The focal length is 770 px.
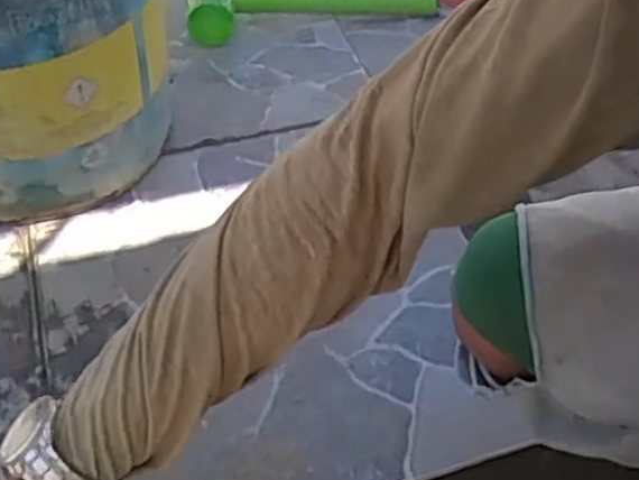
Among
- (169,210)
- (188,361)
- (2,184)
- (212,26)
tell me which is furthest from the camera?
(212,26)

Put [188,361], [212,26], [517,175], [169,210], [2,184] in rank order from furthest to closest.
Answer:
[212,26], [169,210], [2,184], [188,361], [517,175]

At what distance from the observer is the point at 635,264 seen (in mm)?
463

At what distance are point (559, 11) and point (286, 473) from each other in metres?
0.426

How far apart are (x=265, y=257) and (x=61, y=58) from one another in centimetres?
32.1

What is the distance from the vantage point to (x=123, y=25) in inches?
24.53

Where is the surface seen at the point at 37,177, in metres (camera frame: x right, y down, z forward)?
(-0.255, -0.057, 0.688)

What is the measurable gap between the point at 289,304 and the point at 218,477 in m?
0.264

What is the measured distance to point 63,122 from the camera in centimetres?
65.0

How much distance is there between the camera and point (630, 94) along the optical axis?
286 mm

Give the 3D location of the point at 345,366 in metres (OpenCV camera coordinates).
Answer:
(0.022, 0.105, 0.659)

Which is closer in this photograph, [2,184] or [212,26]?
[2,184]

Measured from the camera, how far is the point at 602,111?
0.294m

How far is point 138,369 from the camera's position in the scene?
0.393m

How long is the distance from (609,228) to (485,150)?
0.638 feet

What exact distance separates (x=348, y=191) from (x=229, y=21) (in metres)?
0.602

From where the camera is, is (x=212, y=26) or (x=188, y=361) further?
(x=212, y=26)

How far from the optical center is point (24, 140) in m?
0.646

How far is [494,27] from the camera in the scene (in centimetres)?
31.6

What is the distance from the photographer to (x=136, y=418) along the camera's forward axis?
396 millimetres

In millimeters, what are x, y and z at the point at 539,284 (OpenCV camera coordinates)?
(132, 26, 468)

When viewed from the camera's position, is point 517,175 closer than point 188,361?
Yes

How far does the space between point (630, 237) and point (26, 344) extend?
48.7cm
